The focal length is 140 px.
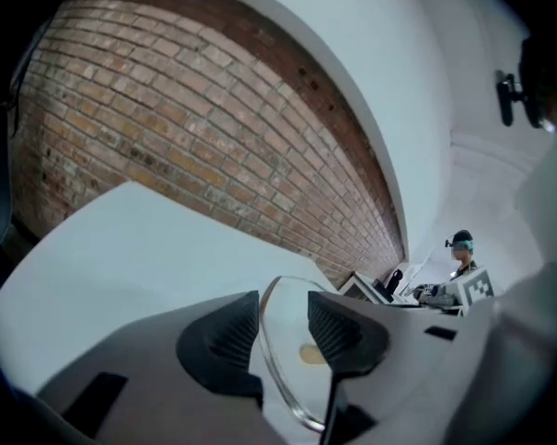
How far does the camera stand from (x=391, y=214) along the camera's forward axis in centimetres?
111.5

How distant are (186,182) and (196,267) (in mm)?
356

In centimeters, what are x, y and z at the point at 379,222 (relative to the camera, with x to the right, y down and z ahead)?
(90.6, -0.7, 108.5)

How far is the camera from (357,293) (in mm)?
1243

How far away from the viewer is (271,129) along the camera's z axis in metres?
0.473

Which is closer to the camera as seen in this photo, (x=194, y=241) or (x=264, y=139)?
(x=194, y=241)

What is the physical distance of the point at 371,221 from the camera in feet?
3.328

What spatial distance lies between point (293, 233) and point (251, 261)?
39.5 centimetres

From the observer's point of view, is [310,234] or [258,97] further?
[310,234]

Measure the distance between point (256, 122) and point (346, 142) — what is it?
452 mm

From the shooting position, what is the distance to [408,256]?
1.952 metres

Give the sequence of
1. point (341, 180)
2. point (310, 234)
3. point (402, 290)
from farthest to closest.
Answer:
point (402, 290) → point (310, 234) → point (341, 180)

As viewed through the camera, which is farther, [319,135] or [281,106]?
[319,135]

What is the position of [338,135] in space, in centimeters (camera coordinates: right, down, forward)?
(28.3, -41.7, 57.4)

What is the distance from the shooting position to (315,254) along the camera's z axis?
0.911 meters

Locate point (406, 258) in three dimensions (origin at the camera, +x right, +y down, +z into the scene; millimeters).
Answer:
(2541, 717, 2133)

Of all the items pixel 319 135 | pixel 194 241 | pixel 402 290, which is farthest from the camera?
pixel 402 290

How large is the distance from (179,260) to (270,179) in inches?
17.56

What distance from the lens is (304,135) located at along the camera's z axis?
525 millimetres

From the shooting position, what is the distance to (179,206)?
37.2 centimetres

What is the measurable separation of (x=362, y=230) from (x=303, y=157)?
80.0cm

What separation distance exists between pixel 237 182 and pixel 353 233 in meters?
0.889

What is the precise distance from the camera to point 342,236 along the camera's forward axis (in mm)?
946
